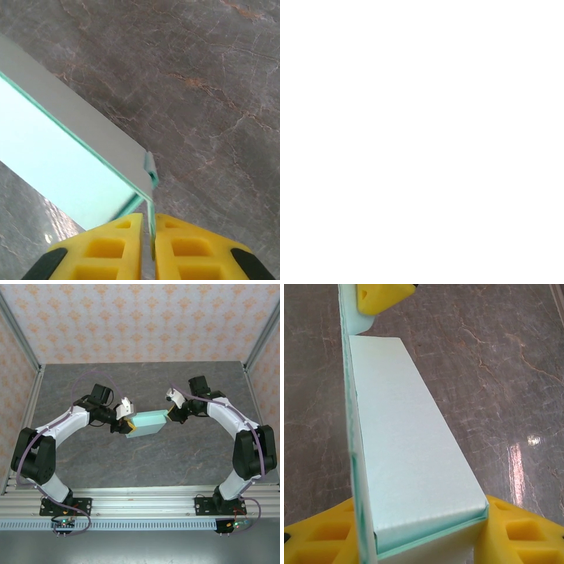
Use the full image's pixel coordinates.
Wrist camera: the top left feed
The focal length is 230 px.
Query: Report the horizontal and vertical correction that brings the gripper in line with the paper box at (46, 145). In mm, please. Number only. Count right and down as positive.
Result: [-46, -25]
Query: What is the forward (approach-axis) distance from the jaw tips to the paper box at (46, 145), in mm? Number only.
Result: 22
